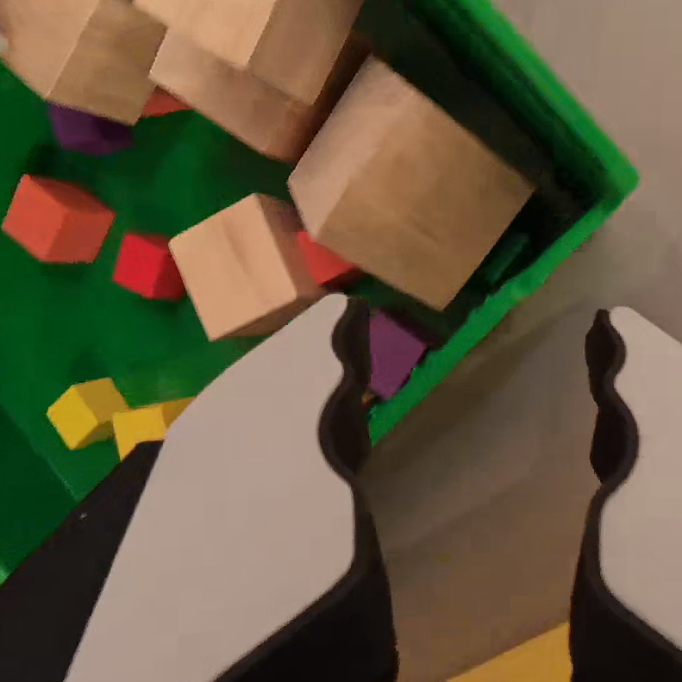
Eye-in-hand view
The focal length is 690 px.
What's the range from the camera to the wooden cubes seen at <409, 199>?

20.5 centimeters

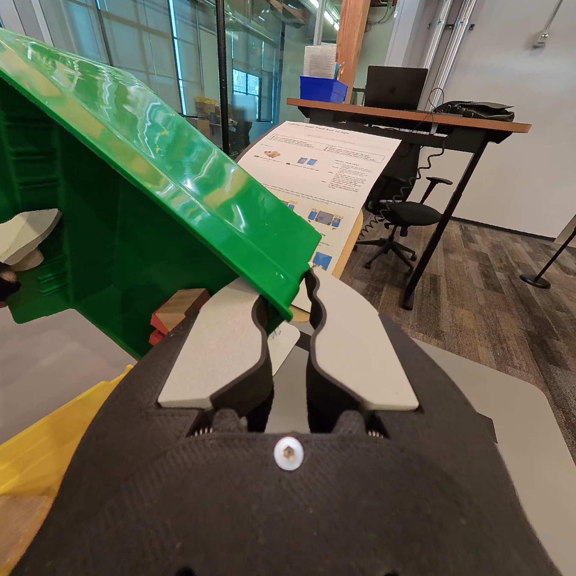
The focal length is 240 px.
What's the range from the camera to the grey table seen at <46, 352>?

47.4 centimeters

